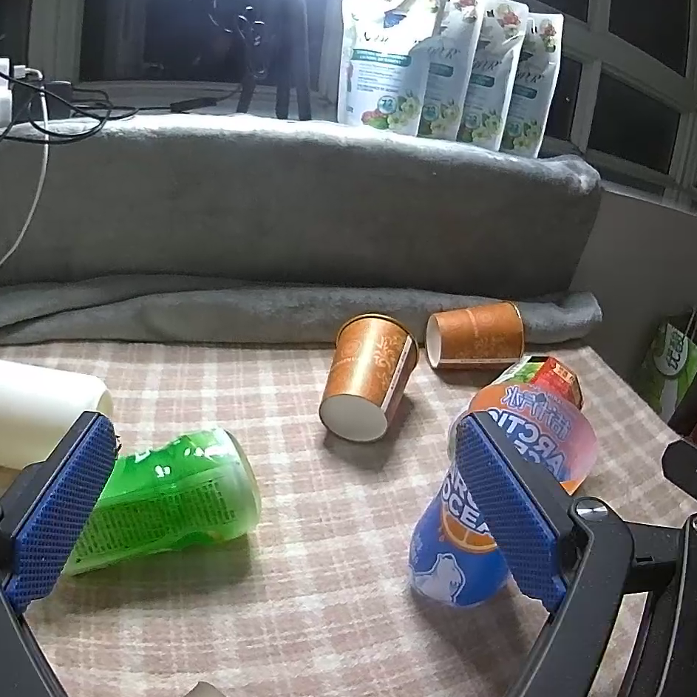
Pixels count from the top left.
What's the cup @ column 374, row 360's width? Tell me briefly.
Something like 58mm.
How long is the cup @ column 374, row 360 in reality? Tell me briefly.
Best guess, 102mm.
What's the range from the camera to the cup @ column 374, row 360? Tell me briefly.
Somewhere near 329mm.
